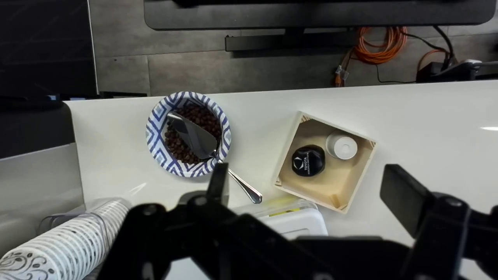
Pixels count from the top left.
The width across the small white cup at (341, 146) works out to 5 cm.
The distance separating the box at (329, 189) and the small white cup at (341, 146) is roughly 10 cm.
